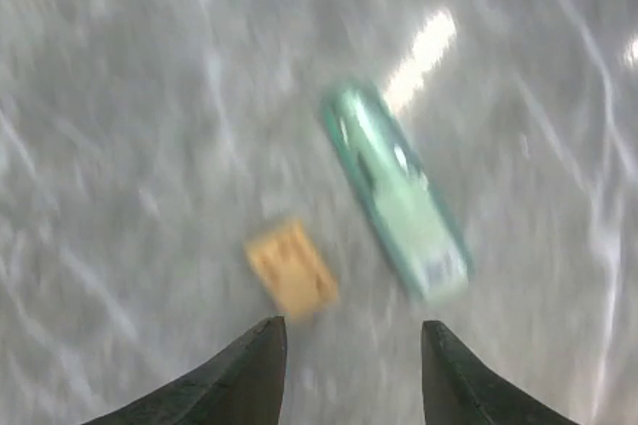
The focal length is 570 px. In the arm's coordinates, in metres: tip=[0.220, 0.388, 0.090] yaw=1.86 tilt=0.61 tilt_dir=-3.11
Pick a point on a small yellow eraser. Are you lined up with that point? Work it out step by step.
Small yellow eraser: at (289, 266)
Going straight down, the gripper lands at: (328, 264)
Gap right in the image ≈ -0.014 m
Gap up in the image ≈ 0.000 m
Image right, in the arm's axes = (cos(yaw), sin(yaw)) = (cos(1.86), sin(1.86)) = (-0.285, 0.958)
Image up, in the arm's axes = (-sin(yaw), cos(yaw)) = (-0.958, -0.285)
Move = gap right × image right + gap up × image up = -0.014 × (-0.285, 0.958) + 0.000 × (-0.958, -0.285) = (0.004, -0.013) m
Target = tip + move = (0.220, 0.388) + (0.004, -0.013) = (0.224, 0.375) m
Length of the move = √(0.004² + (-0.013)²) = 0.014 m
Lined up (within 0.02 m)? 0.014 < 0.02, so yes
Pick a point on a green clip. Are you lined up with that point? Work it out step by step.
Green clip: at (398, 193)
Going straight down, the gripper lands at: (328, 264)
Gap right in the image ≈ 0.025 m
Gap up in the image ≈ 0.026 m
Image right, in the arm's axes = (cos(yaw), sin(yaw)) = (cos(1.86), sin(1.86)) = (-0.285, 0.958)
Image up, in the arm's axes = (-sin(yaw), cos(yaw)) = (-0.958, -0.285)
Move = gap right × image right + gap up × image up = 0.025 × (-0.285, 0.958) + 0.026 × (-0.958, -0.285) = (-0.032, 0.017) m
Target = tip + move = (0.220, 0.388) + (-0.032, 0.017) = (0.188, 0.405) m
Length of the move = √((-0.032)² + 0.017²) = 0.036 m
Lined up (within 0.02 m)? 0.036 ≥ 0.02, so no
